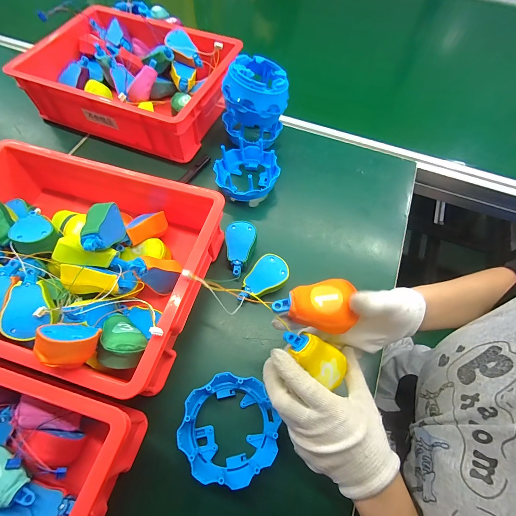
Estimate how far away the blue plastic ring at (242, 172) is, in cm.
45.5
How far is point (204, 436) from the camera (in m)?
0.284
